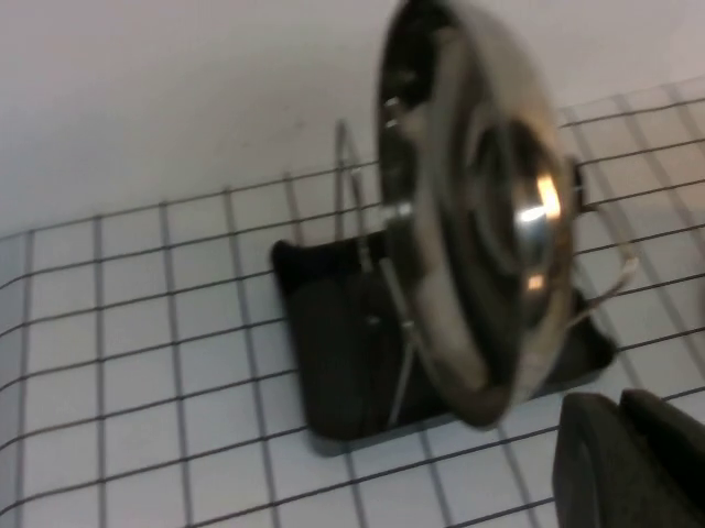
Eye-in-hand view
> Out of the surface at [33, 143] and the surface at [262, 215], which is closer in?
In the depth comparison of the surface at [33, 143] and the surface at [262, 215], the closer one is the surface at [33, 143].
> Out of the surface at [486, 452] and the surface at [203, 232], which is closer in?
In the depth comparison of the surface at [486, 452] and the surface at [203, 232], the closer one is the surface at [486, 452].
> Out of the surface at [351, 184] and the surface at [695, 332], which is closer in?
In the depth comparison of the surface at [351, 184] and the surface at [695, 332], the closer one is the surface at [695, 332].
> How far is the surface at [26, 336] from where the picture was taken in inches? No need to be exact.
The depth of the surface at [26, 336] is 19 inches.
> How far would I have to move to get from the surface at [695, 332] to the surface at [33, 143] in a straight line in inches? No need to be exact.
The estimated distance from the surface at [33, 143] to the surface at [695, 332] is 19 inches.
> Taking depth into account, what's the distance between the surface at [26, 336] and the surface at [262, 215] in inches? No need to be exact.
The surface at [262, 215] lies at a distance from the surface at [26, 336] of about 8 inches.
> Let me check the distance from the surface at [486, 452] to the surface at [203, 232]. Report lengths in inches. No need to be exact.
The straight-line distance between the surface at [486, 452] and the surface at [203, 232] is 11 inches.
